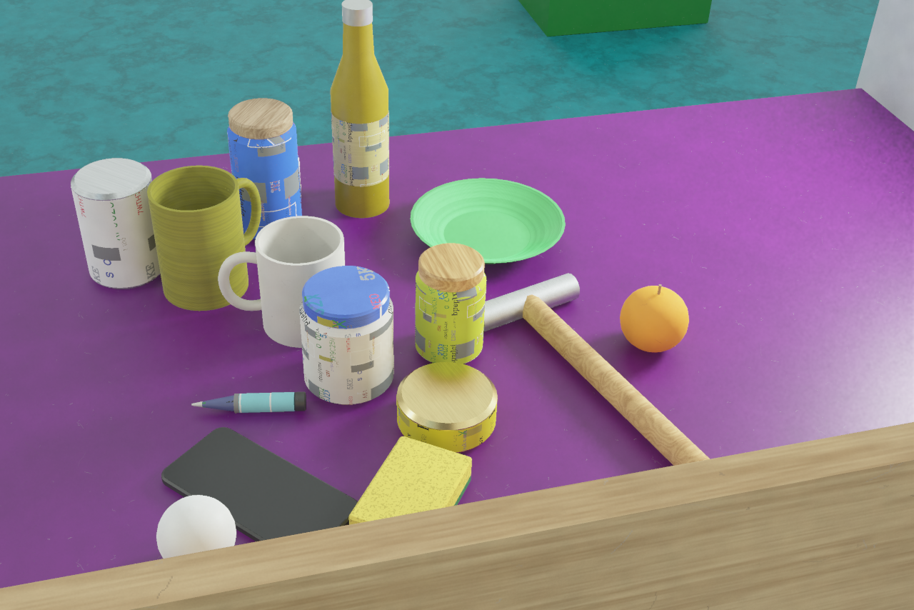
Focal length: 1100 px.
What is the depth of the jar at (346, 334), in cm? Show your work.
Physical size ≈ 12.0 cm
Opposite edges: (346, 266), (346, 404)
Size in pixels = 404 − 266 = 138 px
Depth = focal length × physical size / size in pixels = 1100 × 12.0 / 138 = 95.7 cm
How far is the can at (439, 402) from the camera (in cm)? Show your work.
Physical size ≈ 8.6 cm
Opposite edges: (397, 389), (495, 419)
Size in pixels = √((495 − 397)² + (419 − 389)²) = 102 px
Depth = focal length × physical size / size in pixels = 1100 × 8.6 / 102 = 92.7 cm
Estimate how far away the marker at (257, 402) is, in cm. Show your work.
Physical size ≈ 9.8 cm
Opposite edges: (191, 404), (305, 401)
Size in pixels = √((305 − 191)² + (404 − 401)²) = 114 px
Depth = focal length × physical size / size in pixels = 1100 × 9.8 / 114 = 94.6 cm
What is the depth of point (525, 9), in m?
4.06
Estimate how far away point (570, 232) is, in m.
1.19
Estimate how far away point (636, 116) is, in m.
1.40
